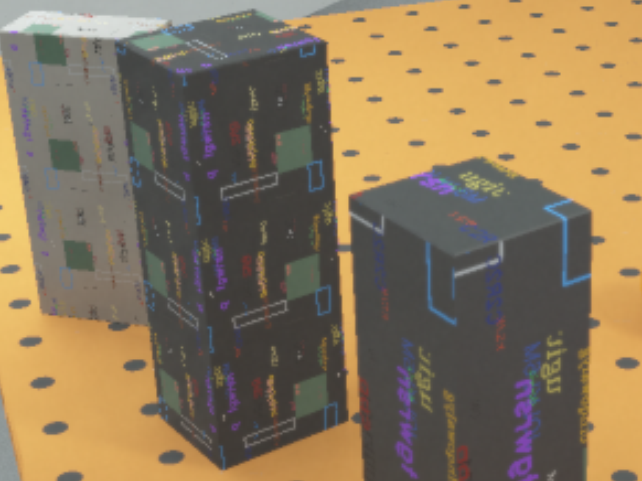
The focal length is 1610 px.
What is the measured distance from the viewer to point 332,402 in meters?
0.827

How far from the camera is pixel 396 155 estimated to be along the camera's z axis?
1169mm

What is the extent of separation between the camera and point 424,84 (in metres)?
1.303

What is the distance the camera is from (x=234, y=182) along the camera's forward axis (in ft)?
2.459

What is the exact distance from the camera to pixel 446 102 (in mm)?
1263

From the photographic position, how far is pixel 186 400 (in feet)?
2.676

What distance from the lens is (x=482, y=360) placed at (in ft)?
1.898

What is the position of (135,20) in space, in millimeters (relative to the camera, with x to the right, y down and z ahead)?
(-101, -120, 901)

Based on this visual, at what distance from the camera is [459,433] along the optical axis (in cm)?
58.5

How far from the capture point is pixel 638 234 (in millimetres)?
1025

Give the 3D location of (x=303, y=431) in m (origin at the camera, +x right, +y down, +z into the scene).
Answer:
(-0.009, 0.097, 0.823)
